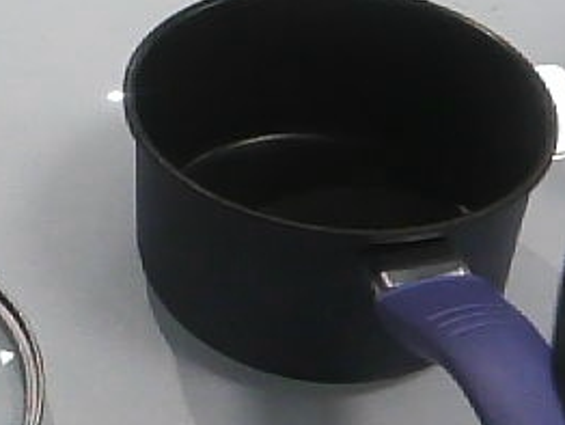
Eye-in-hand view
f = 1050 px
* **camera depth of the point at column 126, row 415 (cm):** 40.4
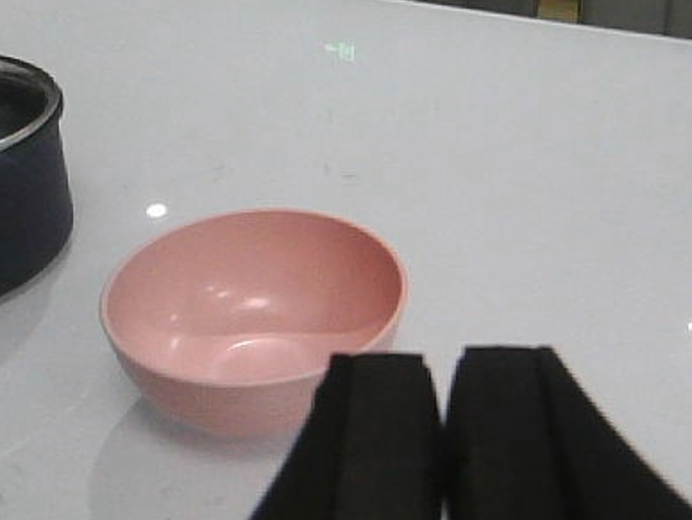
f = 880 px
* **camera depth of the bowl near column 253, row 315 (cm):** 45.4
